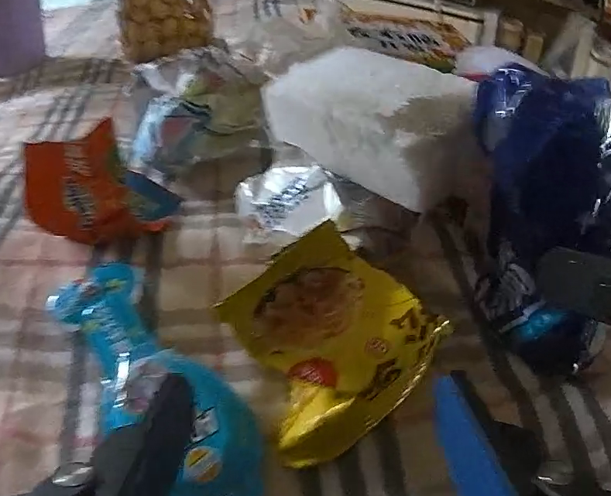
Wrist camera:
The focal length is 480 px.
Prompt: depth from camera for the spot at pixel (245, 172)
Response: 8.2 in

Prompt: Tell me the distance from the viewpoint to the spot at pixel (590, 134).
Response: 4.4 in

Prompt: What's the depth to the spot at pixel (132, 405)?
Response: 4.5 in

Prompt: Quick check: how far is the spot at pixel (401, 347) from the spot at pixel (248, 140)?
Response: 5.2 in

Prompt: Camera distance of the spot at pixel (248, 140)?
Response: 8.4 in

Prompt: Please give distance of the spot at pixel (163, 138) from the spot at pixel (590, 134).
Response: 6.1 in

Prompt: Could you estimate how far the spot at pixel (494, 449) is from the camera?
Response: 3.0 in

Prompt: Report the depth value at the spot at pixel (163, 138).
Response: 7.4 in

